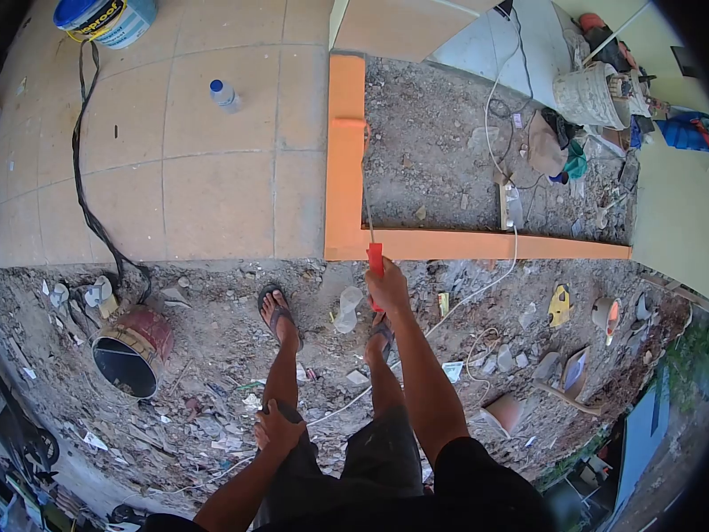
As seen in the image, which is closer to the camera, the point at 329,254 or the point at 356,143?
the point at 356,143

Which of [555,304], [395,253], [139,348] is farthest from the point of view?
[555,304]

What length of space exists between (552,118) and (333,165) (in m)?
1.130

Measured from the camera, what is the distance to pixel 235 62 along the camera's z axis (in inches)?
26.72

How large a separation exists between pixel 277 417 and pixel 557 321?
1712mm

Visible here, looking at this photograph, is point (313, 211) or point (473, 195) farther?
point (473, 195)

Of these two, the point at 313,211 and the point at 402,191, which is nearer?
the point at 313,211

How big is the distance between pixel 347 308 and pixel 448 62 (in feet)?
3.379

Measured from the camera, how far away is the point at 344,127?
0.778 meters

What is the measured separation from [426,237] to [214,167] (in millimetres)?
836

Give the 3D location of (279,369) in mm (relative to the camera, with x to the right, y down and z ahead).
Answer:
(-216, 307, 742)

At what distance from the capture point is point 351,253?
0.927 meters

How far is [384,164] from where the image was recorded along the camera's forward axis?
93.0cm

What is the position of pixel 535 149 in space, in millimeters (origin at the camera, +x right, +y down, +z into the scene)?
(916, -572, 1047)

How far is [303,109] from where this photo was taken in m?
0.768

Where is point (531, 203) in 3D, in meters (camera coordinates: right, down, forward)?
(0.899, -0.311, 1.141)

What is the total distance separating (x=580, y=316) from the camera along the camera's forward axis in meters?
1.439

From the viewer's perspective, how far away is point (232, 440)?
118.2cm

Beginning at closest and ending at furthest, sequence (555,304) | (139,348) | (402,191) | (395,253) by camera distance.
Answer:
(139,348) → (402,191) → (395,253) → (555,304)

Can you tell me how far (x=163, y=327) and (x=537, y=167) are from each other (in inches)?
72.78

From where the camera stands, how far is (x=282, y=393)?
26.07 inches

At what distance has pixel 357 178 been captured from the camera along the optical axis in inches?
33.14

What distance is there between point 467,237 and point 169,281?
4.067ft
